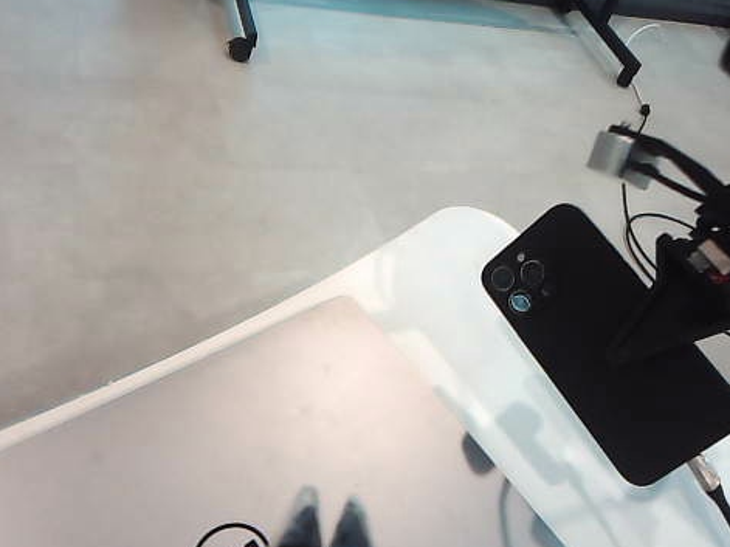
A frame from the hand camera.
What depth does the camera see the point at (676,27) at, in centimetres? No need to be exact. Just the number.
269
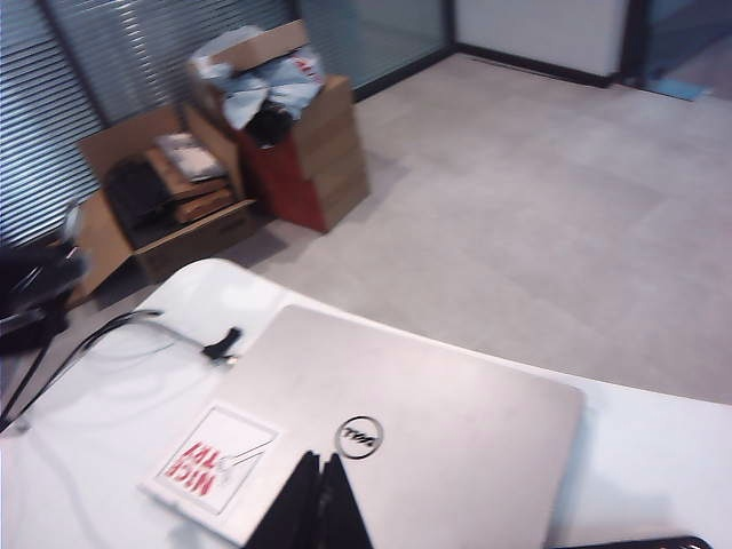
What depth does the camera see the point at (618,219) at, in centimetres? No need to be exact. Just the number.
163
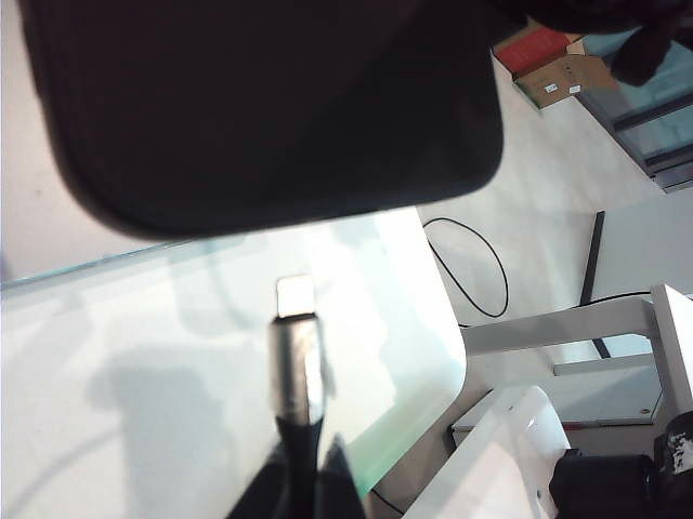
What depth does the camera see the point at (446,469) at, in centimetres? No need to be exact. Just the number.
35
